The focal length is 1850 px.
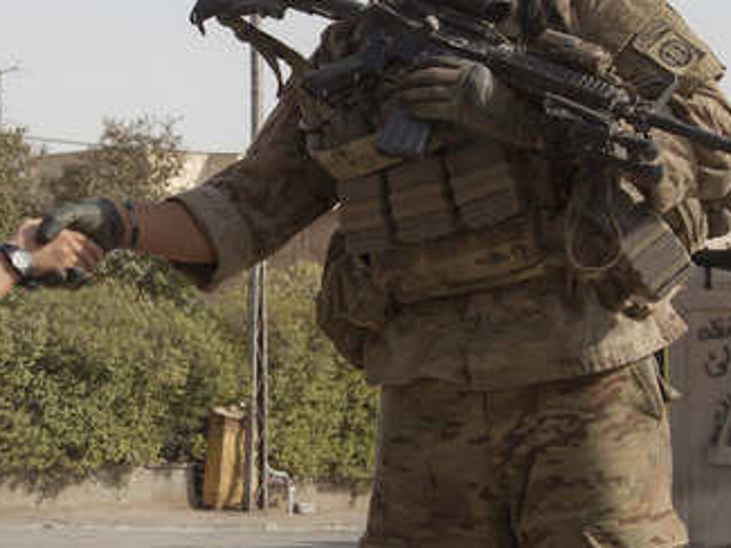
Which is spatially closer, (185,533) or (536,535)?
(536,535)

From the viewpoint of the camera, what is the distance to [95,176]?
117 ft

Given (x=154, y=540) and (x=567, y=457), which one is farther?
(x=154, y=540)

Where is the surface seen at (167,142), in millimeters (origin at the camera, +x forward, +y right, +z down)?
(36022, -3864, -2574)

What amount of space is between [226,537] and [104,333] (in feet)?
24.4

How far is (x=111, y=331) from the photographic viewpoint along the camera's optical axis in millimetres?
28389

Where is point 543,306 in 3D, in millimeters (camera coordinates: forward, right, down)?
(3361, 318, 58)

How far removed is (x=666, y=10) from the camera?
346 cm

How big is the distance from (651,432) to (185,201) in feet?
3.41

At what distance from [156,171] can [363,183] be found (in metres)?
32.9

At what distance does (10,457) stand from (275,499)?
4.47 meters

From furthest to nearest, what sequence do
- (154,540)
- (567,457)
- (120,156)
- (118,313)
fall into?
(120,156), (118,313), (154,540), (567,457)

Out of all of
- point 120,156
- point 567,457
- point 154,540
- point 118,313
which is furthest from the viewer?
point 120,156

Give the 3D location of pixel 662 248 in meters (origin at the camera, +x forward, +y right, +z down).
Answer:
(3.26, 0.51, -0.05)

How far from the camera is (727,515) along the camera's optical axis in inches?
668

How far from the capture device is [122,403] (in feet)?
91.9

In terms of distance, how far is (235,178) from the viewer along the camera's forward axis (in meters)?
3.81

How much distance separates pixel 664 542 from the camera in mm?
3296

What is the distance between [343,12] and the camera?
12.2ft

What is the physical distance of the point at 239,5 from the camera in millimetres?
3882

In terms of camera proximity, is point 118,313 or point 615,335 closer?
point 615,335

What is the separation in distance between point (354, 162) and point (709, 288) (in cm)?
1418

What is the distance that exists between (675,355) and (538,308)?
14.4m
